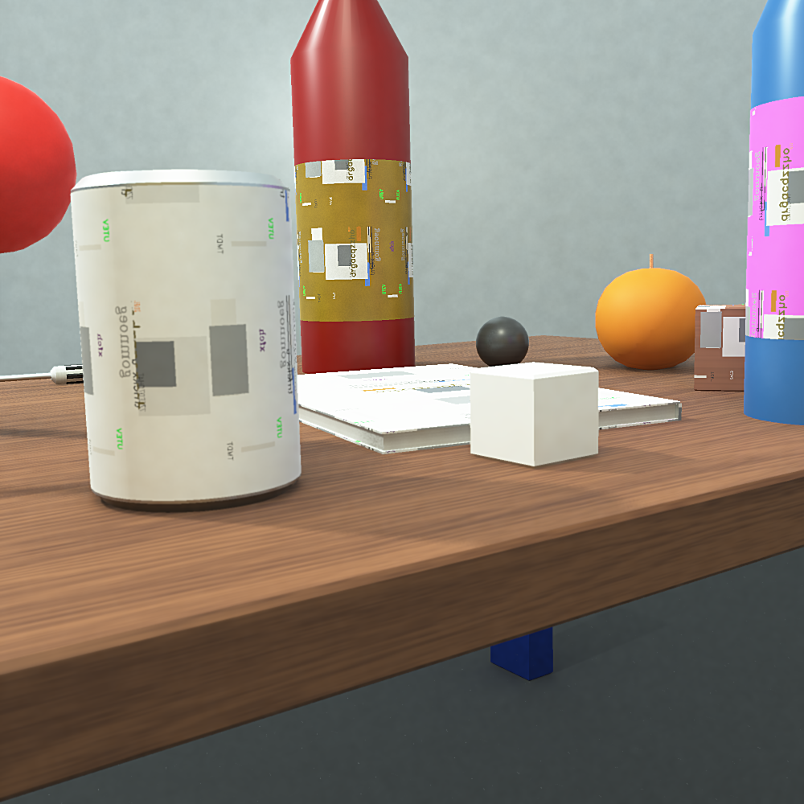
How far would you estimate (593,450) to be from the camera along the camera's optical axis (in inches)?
15.46

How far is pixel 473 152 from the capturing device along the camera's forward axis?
3765 mm

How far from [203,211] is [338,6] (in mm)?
451

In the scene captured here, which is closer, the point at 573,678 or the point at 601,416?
the point at 601,416

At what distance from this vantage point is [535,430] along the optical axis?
0.372 m

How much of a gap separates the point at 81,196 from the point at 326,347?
1.340 feet

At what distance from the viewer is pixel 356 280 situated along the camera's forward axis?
70.6 cm

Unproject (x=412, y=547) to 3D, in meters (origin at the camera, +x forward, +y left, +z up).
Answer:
(0.274, -0.003, -0.041)

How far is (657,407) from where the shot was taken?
1.559 ft

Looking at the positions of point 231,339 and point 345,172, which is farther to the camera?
point 345,172

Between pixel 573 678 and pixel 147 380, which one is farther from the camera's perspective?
pixel 573 678

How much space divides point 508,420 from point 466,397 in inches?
5.13

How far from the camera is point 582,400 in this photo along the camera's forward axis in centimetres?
38.6

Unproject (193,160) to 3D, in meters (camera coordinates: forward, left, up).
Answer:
(3.845, 0.823, 0.953)

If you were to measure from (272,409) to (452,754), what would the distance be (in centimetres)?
142.5

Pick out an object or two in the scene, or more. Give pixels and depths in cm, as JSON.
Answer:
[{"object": "can", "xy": [187, 338], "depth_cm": 30.9}]

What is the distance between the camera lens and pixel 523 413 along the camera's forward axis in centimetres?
37.5

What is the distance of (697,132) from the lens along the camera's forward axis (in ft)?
12.126
